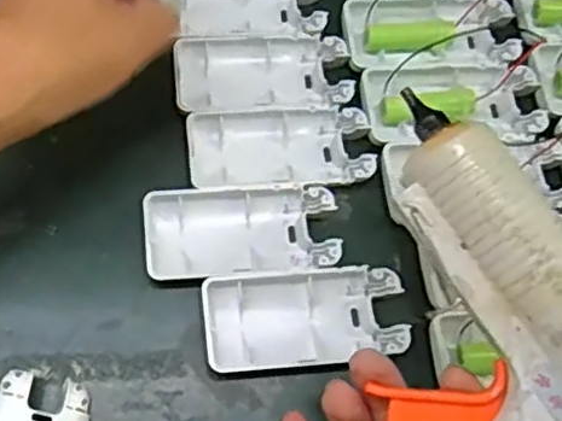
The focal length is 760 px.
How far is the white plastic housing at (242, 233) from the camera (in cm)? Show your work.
Edge pixels: (145, 252), (343, 240)
True span ~ 9.8 cm
Apparent span = sqrt((343 - 145)**2 + (252 - 240)**2) = 198 px
Depth = focal length * true span / apparent span = 760 * 9.8 / 198 = 37.6 cm
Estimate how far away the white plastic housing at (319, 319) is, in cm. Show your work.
Edge pixels: (205, 344), (411, 326)
True span ~ 9.9 cm
Apparent span = sqrt((411 - 205)**2 + (344 - 326)**2) = 207 px
Depth = focal length * true span / apparent span = 760 * 9.9 / 207 = 36.3 cm
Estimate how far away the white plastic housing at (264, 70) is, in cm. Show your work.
Edge pixels: (175, 85), (354, 81)
True span ~ 9.8 cm
Apparent span = sqrt((354 - 175)**2 + (85 - 81)**2) = 179 px
Depth = focal length * true span / apparent span = 760 * 9.8 / 179 = 41.6 cm
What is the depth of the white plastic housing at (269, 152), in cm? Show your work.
Edge pixels: (188, 159), (376, 156)
True span ~ 9.9 cm
Apparent span = sqrt((376 - 188)**2 + (159 - 156)**2) = 188 px
Depth = focal length * true span / apparent span = 760 * 9.9 / 188 = 40.0 cm
